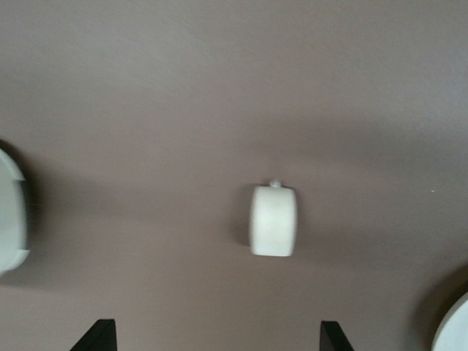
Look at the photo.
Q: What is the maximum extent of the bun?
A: 0.068 m
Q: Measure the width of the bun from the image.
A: 0.039 m
